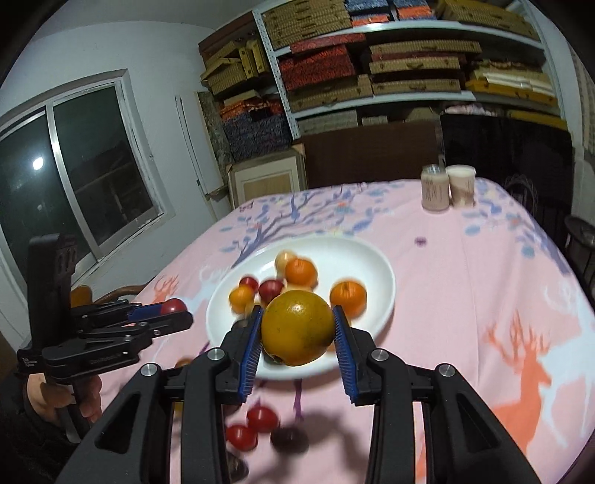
* **extra depth of the spot at pixel (111, 187) over the yellow-orange fruit near (298, 328):** 0.921m
* **extra depth of the spot at pixel (191, 149) over the spot at pixel (480, 292):** 1.169m
* **extra depth of the spot at pixel (189, 167) over the spot at pixel (177, 271):** 0.926m
* **extra depth of the plate near (372, 268) over the red tomato near (174, 306):** 0.116m
* **extra depth of the spot at pixel (476, 124) over the spot at pixel (201, 344):** 0.489m
